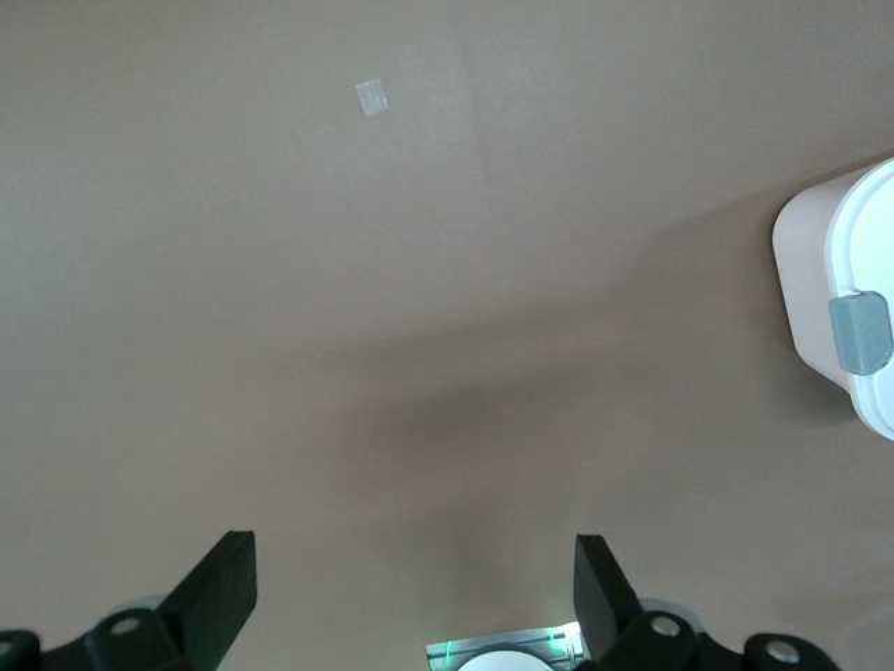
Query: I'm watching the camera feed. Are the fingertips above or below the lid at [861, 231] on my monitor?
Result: Below.
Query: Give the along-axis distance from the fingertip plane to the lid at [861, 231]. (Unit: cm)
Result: 24.6 cm.
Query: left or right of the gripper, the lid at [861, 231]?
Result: Right.
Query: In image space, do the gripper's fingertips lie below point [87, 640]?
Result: No.
